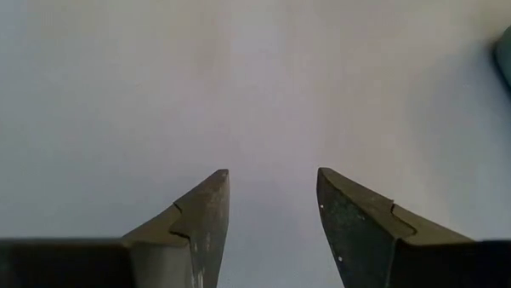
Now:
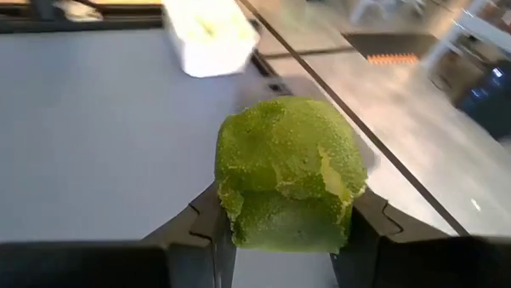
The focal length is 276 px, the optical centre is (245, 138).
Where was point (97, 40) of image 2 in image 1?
out of view
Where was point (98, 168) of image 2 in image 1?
out of view
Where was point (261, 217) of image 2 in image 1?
moved
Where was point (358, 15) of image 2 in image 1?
out of view
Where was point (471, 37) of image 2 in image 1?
out of view
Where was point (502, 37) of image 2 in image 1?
out of view
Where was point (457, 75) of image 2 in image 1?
out of view
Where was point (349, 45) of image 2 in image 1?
out of view
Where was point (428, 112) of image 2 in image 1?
out of view
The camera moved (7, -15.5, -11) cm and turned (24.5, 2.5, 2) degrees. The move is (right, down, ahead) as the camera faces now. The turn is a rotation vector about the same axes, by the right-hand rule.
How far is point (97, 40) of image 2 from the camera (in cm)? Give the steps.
Same point in image 1: out of view, so can't triangulate
Depth: about 54.9 cm
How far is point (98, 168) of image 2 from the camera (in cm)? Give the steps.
Same point in image 1: out of view, so can't triangulate
Depth: about 36.6 cm
